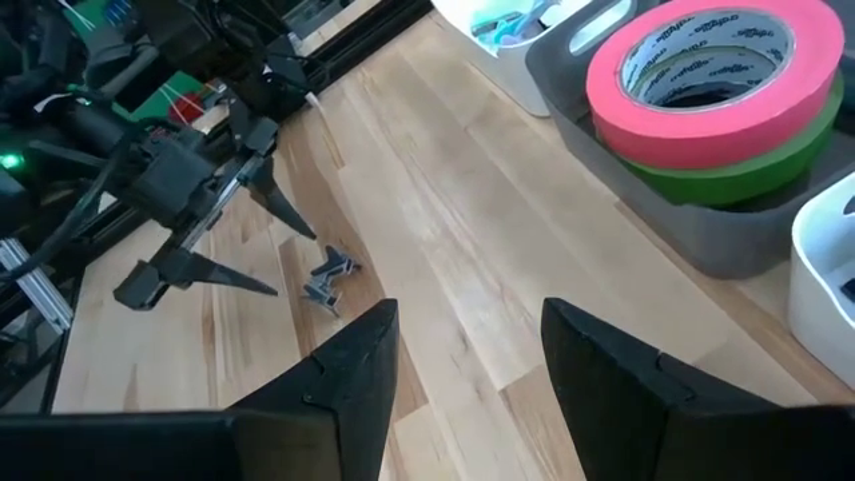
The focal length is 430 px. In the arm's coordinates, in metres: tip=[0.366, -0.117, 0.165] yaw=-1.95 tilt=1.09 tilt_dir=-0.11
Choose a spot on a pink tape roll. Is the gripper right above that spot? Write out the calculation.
Pink tape roll: pixel (708, 67)
Where the gripper would land: (599, 455)
Error right in the picture ~ 0.125 m
Error up in the picture ~ 0.206 m
Picture right, in the arm's axes = (cos(yaw), sin(yaw)) = (cos(-1.95), sin(-1.95)) = (-0.370, -0.929)
Picture up, in the arm's axes = (-sin(yaw), cos(yaw)) = (0.929, -0.370)
Move = error right * picture right + error up * picture up = 0.125 * (-0.370, -0.929) + 0.206 * (0.929, -0.370) = (0.145, -0.192) m
Goal = tip + move = (0.366, -0.117) + (0.145, -0.192) = (0.511, -0.309) m
Distance to move = sqrt(0.145**2 + (-0.192)**2) = 0.241 m
Lined up (within 0.02 m)? 0.241 >= 0.02, so no
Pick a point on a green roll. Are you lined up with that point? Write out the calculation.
Green roll: pixel (732, 183)
Where the gripper would land: (599, 455)
Error right in the picture ~ 0.103 m
Error up in the picture ~ 0.111 m
Picture right, in the arm's axes = (cos(yaw), sin(yaw)) = (cos(-1.95), sin(-1.95)) = (-0.370, -0.929)
Picture up, in the arm's axes = (-sin(yaw), cos(yaw)) = (0.929, -0.370)
Move = error right * picture right + error up * picture up = 0.103 * (-0.370, -0.929) + 0.111 * (0.929, -0.370) = (0.065, -0.137) m
Goal = tip + move = (0.366, -0.117) + (0.065, -0.137) = (0.431, -0.254) m
Distance to move = sqrt(0.065**2 + (-0.137)**2) = 0.152 m
Lined up (within 0.02 m)? 0.152 >= 0.02, so no
